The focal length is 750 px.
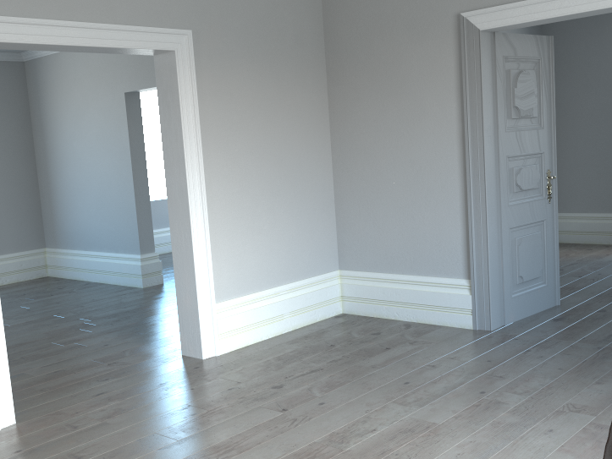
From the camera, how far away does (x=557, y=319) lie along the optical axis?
18.3ft

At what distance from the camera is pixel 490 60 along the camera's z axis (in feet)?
17.2

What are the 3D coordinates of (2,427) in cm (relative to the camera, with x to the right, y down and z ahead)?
(-165, 108, 398)

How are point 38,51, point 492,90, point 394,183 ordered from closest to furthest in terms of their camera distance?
point 492,90 < point 394,183 < point 38,51

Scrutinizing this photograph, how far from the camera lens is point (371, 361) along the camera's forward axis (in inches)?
189

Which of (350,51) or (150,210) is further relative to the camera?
(150,210)

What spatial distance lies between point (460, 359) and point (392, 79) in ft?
7.09

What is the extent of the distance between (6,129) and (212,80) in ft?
15.6

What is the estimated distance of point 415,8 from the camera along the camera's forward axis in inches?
214

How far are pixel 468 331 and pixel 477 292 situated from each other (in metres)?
0.28

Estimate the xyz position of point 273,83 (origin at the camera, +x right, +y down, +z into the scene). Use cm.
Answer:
(-24, -108, 557)

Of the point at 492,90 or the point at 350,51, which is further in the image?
the point at 350,51

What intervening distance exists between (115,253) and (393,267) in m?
3.69

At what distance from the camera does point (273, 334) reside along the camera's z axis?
5.57 metres

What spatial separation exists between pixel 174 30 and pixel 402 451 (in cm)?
297

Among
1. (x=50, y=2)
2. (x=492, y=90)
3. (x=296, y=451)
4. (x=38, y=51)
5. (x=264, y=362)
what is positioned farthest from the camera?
(x=38, y=51)

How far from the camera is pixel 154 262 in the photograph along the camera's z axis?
808cm

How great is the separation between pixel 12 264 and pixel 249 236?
4682 mm

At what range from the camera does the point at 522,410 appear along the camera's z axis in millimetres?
3811

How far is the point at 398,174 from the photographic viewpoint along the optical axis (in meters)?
5.71

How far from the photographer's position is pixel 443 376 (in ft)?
14.5

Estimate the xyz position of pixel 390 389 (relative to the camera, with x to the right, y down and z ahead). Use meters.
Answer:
(0.48, 0.90, 4.25)
